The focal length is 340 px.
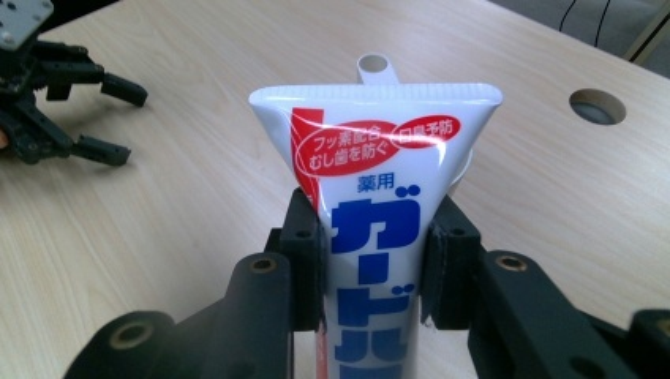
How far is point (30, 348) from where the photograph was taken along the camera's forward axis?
0.784 feet

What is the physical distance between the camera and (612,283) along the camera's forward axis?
243mm

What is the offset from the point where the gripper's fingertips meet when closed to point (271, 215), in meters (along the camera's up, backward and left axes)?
(-0.013, -0.174, 0.061)

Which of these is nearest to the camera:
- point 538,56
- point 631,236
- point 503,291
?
point 503,291

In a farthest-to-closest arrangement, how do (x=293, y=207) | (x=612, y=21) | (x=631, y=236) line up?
(x=612, y=21), (x=631, y=236), (x=293, y=207)

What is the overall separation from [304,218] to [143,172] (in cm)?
29.0

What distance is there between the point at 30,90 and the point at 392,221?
0.348 meters

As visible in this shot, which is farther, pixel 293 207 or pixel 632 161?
pixel 632 161

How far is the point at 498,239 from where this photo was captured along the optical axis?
0.265 m

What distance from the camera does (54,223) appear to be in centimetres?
29.3

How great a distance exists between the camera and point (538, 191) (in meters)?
0.286

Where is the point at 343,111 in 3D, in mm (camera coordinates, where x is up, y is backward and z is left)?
(18, -78, -2)

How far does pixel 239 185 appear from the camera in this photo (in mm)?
304

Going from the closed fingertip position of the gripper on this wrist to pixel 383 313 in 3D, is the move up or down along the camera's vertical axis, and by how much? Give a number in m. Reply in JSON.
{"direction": "down", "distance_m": 0.025}

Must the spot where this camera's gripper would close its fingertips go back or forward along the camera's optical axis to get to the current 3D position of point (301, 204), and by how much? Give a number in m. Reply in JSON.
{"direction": "back", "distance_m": 0.021}

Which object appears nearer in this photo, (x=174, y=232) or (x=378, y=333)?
(x=378, y=333)

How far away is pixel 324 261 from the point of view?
86 mm

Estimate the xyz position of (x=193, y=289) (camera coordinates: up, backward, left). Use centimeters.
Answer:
(-7.4, -25.5, 10.5)

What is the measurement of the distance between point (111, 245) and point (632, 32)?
171.0 centimetres

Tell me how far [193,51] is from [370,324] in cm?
42.0

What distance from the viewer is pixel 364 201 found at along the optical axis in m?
0.082

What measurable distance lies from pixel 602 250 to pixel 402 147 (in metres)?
0.264

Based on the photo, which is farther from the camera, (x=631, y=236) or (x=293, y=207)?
(x=631, y=236)

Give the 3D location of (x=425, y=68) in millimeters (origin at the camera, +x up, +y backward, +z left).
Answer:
(134, -375, -101)

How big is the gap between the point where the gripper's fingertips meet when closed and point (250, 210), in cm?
19.4

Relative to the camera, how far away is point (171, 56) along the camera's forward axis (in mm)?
410

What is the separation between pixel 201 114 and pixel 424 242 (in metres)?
0.325
